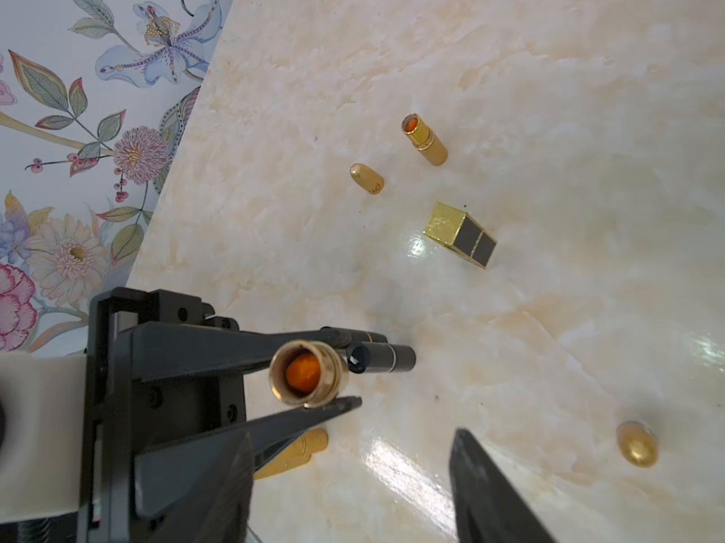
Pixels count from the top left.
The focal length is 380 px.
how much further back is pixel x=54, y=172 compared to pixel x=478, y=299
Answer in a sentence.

It's 23.2 centimeters farther away.

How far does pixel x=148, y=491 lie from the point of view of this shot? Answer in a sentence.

Pixel x=148, y=491 sits about 12.9 centimeters away.

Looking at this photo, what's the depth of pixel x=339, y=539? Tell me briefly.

Estimated at 33.2 centimeters.

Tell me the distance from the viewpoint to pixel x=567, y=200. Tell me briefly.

Close to 27.8 centimeters.

